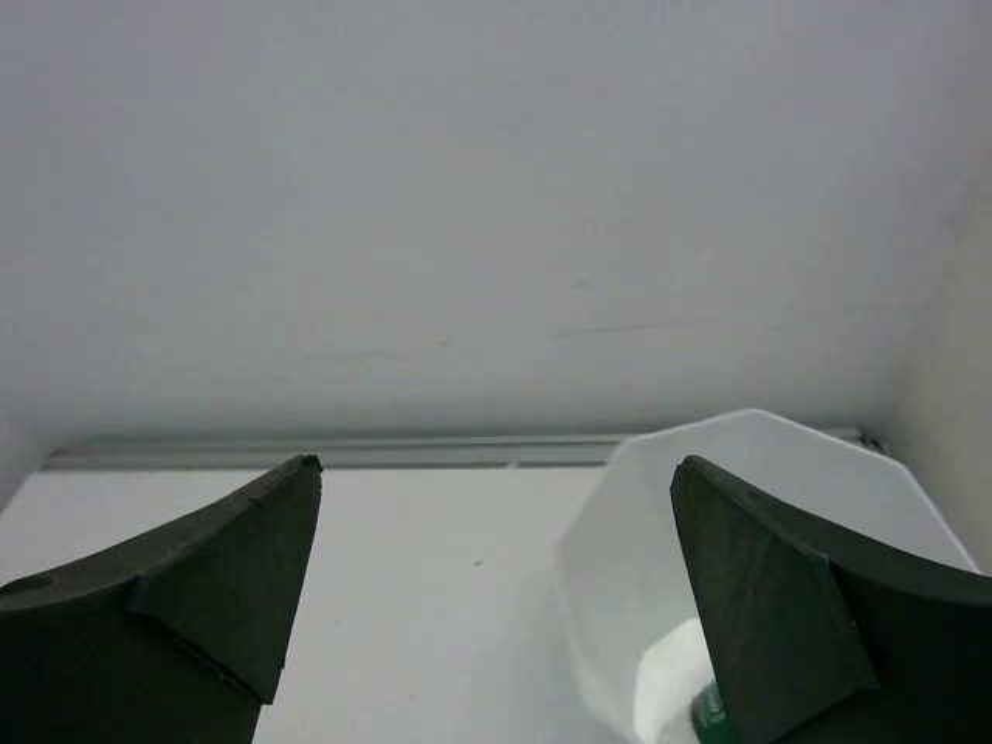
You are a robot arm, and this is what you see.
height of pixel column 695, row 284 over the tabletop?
Approx. 21.0 centimeters
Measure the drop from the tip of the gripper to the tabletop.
Approx. 48.8 centimeters
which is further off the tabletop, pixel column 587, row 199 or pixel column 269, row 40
Pixel column 269, row 40
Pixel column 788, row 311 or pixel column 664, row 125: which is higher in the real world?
Pixel column 664, row 125
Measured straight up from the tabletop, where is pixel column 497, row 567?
Approx. 0.0 centimeters
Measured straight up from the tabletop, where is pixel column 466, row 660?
Approx. 0.0 centimeters
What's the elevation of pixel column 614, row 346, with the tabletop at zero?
Approx. 13.1 centimeters
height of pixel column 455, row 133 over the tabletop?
Approx. 39.0 centimeters
